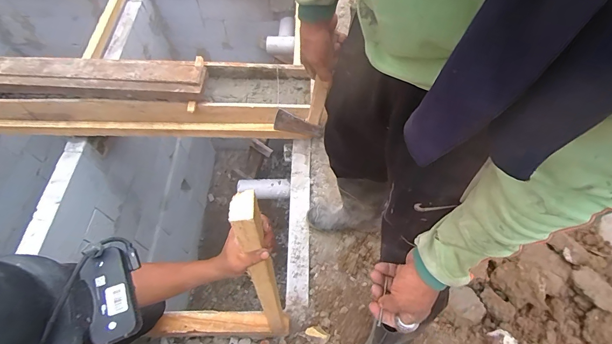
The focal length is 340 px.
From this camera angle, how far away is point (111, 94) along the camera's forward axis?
1178 mm

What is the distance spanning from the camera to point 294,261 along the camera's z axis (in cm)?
110.4

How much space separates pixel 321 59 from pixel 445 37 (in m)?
0.309

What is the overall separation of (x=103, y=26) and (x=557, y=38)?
183.9 cm

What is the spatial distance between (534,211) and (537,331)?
0.799m

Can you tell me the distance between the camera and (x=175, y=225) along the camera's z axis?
218.2 centimetres

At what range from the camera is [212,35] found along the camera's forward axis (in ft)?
6.632

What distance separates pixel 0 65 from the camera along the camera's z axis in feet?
3.747

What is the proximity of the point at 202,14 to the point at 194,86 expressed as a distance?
96.3 cm

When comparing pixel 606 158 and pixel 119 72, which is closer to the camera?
pixel 606 158

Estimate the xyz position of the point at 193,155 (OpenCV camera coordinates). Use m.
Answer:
(-0.804, -0.121, 2.431)

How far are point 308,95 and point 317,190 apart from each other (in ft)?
1.271

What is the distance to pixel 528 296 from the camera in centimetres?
89.0

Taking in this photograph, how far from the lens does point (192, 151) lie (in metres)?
2.415

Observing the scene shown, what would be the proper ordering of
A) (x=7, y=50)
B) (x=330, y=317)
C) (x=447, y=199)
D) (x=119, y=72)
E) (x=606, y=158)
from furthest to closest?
1. (x=7, y=50)
2. (x=119, y=72)
3. (x=330, y=317)
4. (x=447, y=199)
5. (x=606, y=158)

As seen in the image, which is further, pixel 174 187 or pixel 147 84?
pixel 174 187

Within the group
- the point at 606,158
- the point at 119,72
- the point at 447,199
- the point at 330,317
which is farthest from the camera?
the point at 119,72

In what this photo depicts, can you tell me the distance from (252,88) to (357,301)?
2.867 ft

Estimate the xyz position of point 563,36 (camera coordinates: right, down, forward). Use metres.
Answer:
(0.127, -0.067, 0.165)

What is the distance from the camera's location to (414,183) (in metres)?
0.487

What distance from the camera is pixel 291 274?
108.0cm

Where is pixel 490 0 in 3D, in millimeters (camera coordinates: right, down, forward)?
(98, -91, 179)

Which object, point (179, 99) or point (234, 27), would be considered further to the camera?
point (234, 27)
